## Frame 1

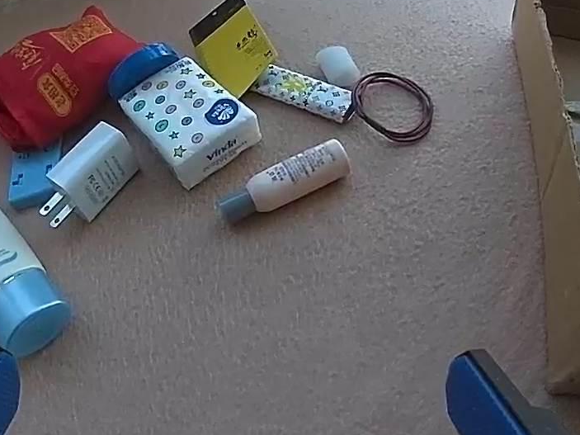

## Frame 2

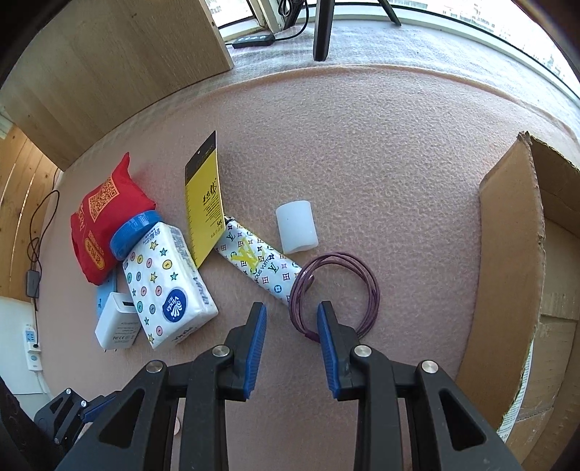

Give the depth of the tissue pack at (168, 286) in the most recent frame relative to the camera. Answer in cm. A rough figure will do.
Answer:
12 cm
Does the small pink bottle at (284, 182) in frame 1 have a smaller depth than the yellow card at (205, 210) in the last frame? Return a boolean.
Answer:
False
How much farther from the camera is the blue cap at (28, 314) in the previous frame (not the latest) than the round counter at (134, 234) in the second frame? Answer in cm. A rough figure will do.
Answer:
10 cm
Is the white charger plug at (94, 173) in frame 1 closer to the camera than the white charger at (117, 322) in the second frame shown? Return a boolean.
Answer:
False
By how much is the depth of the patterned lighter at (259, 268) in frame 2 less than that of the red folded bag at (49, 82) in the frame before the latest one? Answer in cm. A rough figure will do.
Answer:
19 cm
